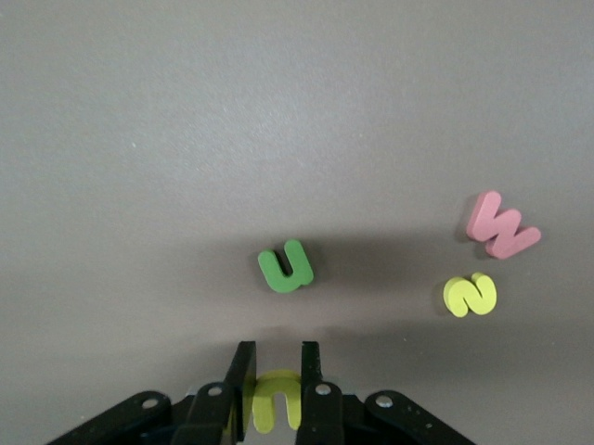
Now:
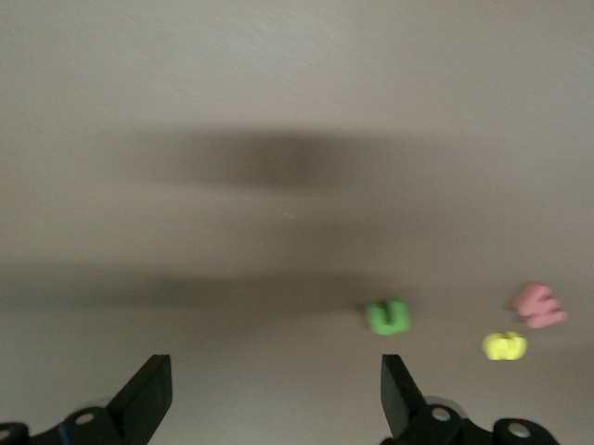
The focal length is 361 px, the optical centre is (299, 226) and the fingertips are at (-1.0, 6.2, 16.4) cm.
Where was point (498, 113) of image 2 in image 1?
out of view
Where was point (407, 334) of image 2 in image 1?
[323, 291]
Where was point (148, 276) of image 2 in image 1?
out of view
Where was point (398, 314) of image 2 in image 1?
[295, 258]
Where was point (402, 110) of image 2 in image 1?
out of view
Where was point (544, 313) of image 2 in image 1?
[507, 234]
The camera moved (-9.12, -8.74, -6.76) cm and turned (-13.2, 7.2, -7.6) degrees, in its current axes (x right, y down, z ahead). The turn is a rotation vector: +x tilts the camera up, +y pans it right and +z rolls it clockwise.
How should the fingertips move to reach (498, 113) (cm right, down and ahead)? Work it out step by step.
Same point in image 1: out of view, so can't triangulate
Depth ≈ 21.0 cm
Right of the camera ≈ 11.7 cm
Down from the camera ≈ -6.7 cm
Offset = (right, down, depth) − fingertips = (11.7, -6.7, 21.0) − (-1.0, 6.2, 16.4) = (12.7, -12.9, 4.6) cm
Would the fingertips close on that exact spot? no
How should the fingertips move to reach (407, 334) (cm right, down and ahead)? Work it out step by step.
Same point in image 1: (323, 291)
Lens distortion: small
With the camera's turn undone = (323, 291) rotated by (13.2, -7.2, 7.6) degrees = (274, 207)
Shift in x = 274 − 407 = -133 px
Pixels from centre = 274 − 299 = -25 px
Depth = (focal length × move right − pixels from centre × move ahead) / shift = (361 × (-9.12) − (-25) × (-6.76)) / (-133) = (-3292.32 − 169) / (-133) = -3461.32 / (-133) = 26.0 cm
Right of the camera = (x − centre x) × depth / focal length = (407 − 299) × 26.0 / 361 = 7.8 cm
Down from the camera = (y − centre y) × depth / focal length = (334 − 226) × 26.0 / 361 = 7.8 cm
Offset = (right, down, depth) − fingertips = (7.8, 7.8, 26.0) − (-1.0, 6.2, 16.4) = (8.8, 1.6, 9.6) cm
Would the fingertips close on that exact spot? no
